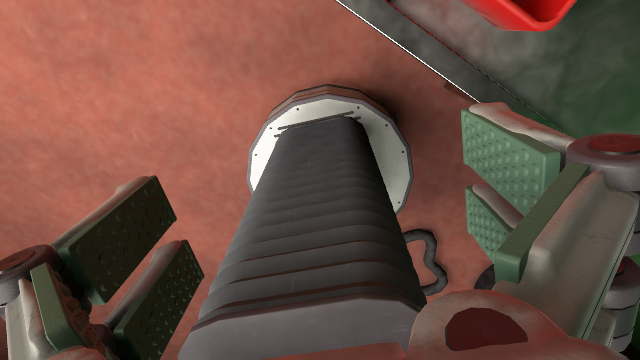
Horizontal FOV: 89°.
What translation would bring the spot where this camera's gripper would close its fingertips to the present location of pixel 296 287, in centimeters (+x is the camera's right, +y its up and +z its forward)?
(-2.7, -12.2, 27.3)

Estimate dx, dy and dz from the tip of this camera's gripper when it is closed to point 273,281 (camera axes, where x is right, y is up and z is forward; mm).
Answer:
(-57, -118, 283)

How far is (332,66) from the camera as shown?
49.24 inches

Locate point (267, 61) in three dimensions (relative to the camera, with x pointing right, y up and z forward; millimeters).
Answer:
(-199, 449, 1249)

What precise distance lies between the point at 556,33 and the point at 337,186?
0.387 m

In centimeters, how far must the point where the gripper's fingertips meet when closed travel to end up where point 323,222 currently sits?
39.1

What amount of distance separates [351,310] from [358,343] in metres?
0.051

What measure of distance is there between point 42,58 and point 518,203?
1.691 m

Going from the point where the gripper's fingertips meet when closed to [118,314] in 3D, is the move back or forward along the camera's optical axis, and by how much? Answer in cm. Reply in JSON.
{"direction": "back", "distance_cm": 2.6}

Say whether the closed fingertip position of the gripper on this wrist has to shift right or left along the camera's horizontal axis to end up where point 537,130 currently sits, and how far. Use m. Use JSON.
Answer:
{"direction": "right", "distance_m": 0.055}

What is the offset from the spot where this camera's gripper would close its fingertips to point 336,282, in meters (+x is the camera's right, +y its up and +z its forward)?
(0.021, -0.114, 0.266)

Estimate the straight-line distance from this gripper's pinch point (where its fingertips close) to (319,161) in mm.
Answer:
622

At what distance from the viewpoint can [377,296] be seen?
1.149 ft

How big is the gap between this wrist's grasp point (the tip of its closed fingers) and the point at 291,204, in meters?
0.473

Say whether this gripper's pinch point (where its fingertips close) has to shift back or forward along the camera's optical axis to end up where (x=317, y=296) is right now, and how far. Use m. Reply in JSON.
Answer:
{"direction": "forward", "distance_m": 0.240}

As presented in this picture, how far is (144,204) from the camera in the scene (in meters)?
0.114

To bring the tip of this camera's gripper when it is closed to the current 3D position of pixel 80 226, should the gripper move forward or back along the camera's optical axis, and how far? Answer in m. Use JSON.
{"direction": "back", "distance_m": 0.035}

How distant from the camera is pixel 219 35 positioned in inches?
47.80

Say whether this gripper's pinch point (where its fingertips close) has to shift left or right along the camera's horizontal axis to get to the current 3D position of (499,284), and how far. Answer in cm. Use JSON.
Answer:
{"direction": "right", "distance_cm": 2.8}

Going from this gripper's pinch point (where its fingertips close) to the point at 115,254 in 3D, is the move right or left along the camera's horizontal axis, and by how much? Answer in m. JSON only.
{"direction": "left", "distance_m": 0.059}
